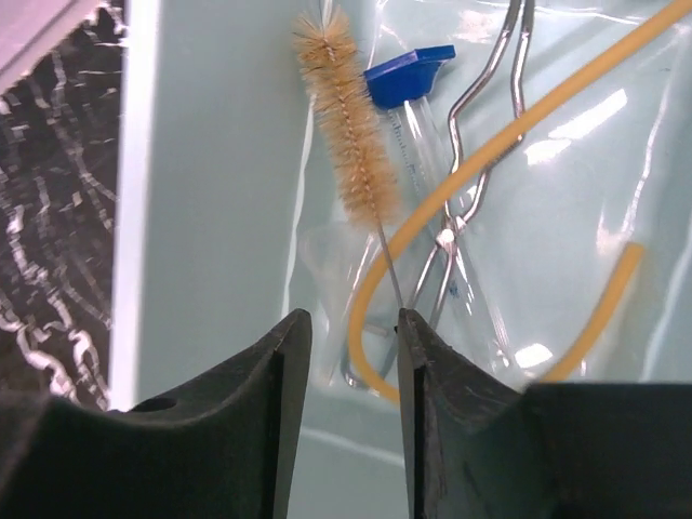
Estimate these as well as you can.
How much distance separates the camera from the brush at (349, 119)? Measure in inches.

7.8 inches

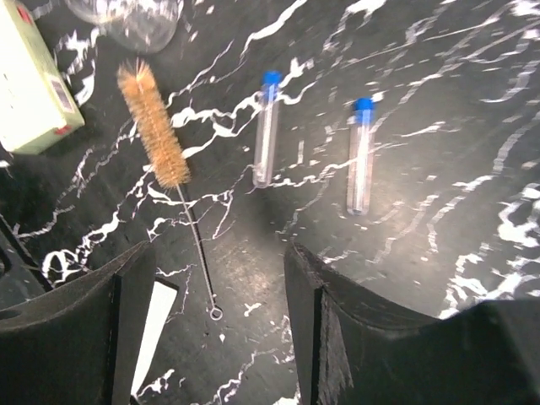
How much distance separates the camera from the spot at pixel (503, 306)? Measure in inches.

1.4 inches

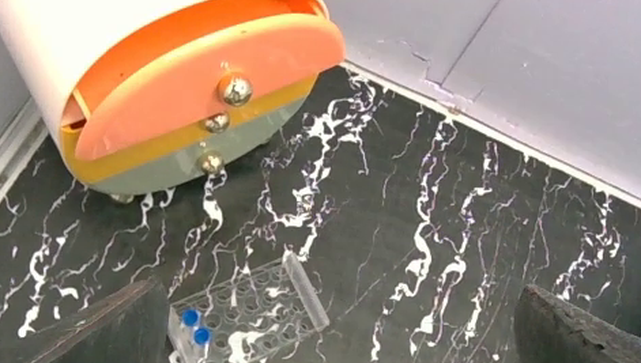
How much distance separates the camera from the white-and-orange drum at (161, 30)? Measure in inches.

14.8 inches

